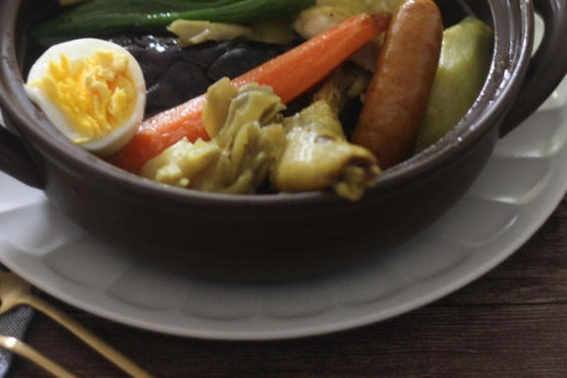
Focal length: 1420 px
Query: Width of the boiled egg half at (89,92) please. Reply in plain English.
Result: 3.9 centimetres or so.
Query: Tell me how far into the scene the boiled egg half at (89,92) sits, measured from the camera. Reply in plain English.
Result: Roughly 45.8 centimetres from the viewpoint.
